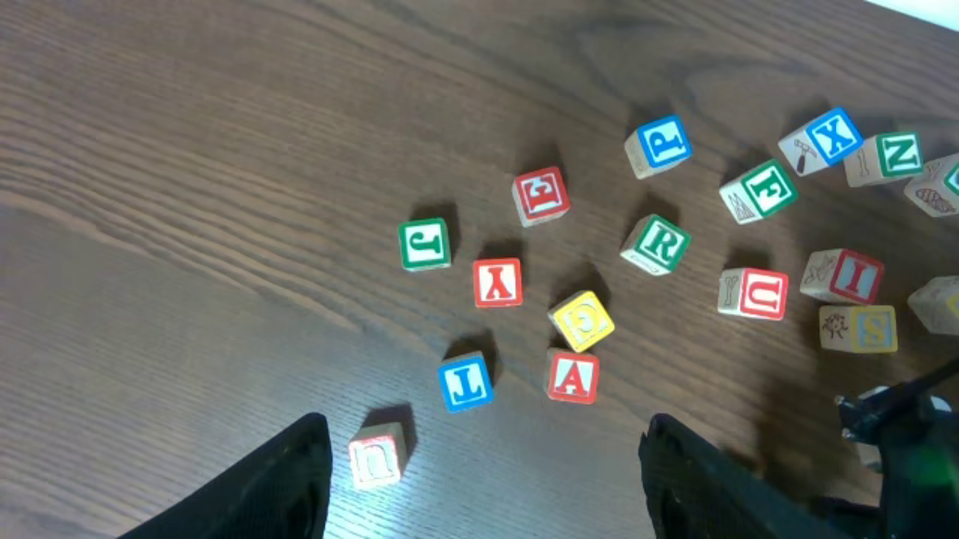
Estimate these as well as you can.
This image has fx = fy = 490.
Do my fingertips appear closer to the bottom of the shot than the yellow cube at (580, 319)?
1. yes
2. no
1
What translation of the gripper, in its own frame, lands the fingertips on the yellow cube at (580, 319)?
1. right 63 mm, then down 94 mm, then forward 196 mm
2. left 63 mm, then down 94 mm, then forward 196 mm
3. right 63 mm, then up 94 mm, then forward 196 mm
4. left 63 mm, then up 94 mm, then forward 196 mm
1
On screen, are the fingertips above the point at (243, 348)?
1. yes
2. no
2
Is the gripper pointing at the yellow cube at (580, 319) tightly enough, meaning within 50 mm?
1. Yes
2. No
2
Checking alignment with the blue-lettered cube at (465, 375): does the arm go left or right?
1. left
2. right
1
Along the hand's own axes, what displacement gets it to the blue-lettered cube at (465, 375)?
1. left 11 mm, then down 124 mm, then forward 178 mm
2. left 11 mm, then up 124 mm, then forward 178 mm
1
